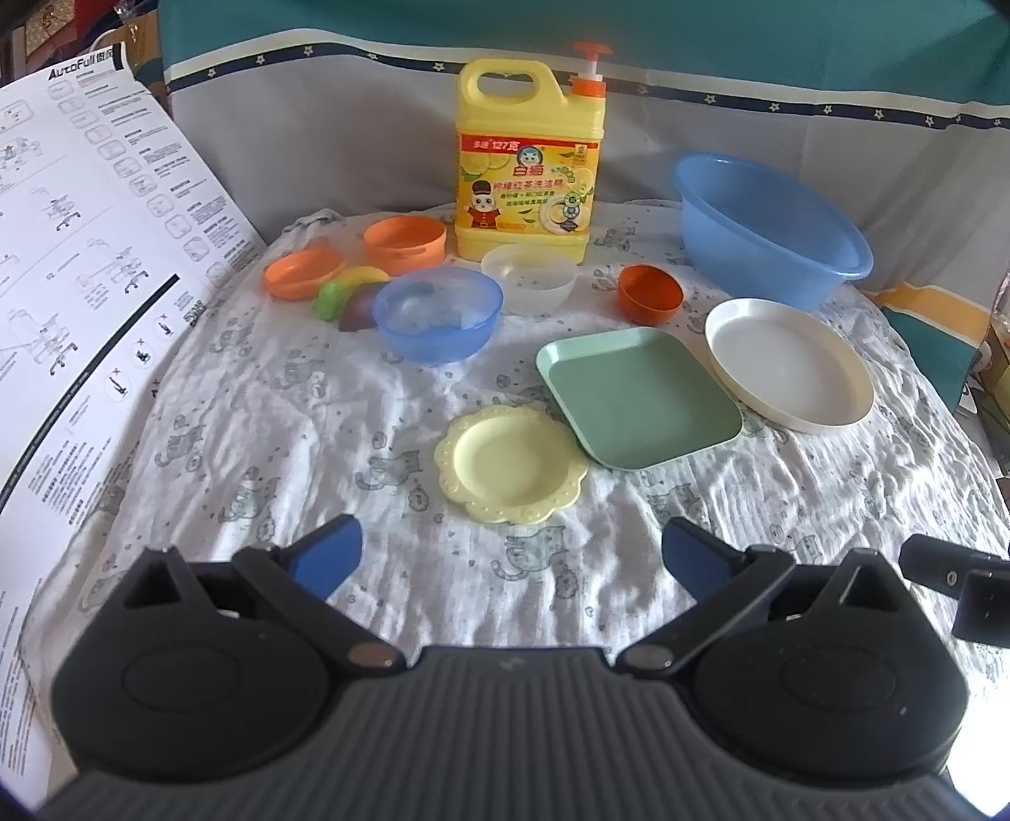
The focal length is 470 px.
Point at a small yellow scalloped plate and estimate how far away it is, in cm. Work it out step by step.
Pixel: (509, 463)
Edges: (436, 464), (587, 467)
Span in the image = √((587 - 436)² + (467 - 464)²) = 151 px
Real span ≈ 10.0 cm
Distance = focal length × real span / span in the image = 470 × 10.0 / 151 = 31.1 cm
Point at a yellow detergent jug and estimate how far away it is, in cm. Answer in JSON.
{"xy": [530, 167], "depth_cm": 43.4}
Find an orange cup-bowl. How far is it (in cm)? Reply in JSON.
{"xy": [649, 292], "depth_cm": 45.2}
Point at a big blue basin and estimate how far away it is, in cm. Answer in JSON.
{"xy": [769, 227], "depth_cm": 57.5}
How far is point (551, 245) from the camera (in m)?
0.493
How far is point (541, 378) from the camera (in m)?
0.378
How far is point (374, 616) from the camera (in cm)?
23.5
